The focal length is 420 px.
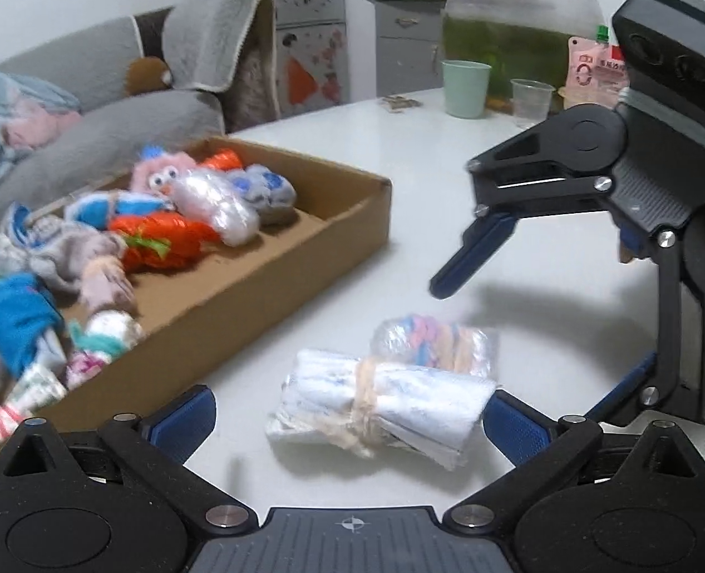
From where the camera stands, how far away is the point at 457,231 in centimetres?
31.8

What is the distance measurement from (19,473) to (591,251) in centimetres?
35.6

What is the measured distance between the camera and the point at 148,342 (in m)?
0.17

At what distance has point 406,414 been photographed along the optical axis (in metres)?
0.14

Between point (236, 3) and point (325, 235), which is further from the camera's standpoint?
point (236, 3)

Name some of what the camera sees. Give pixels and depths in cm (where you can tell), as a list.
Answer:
- cardboard box (265, 288): 21.7 cm
- clear plastic cup (532, 102)
- green cup (465, 88): 55.6 cm
- white table (409, 154): 45.6 cm
- grey sofa (131, 126): 102.3 cm

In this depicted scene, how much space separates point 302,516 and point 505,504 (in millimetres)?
34

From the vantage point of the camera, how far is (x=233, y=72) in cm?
110.6

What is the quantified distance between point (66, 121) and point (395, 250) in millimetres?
1430

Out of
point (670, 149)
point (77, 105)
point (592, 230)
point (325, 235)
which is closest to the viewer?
point (670, 149)

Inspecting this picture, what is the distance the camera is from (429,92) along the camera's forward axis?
0.73m

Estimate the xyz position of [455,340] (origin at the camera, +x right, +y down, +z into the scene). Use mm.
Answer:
(47, 24, 184)

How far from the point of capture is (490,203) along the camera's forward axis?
0.605 ft

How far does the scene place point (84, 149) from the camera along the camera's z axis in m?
0.95

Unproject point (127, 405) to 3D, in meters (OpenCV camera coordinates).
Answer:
(-0.105, 0.055, 0.168)

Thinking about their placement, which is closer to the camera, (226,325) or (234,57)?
(226,325)

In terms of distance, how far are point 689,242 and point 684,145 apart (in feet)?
0.14

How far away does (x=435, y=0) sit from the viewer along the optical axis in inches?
47.95
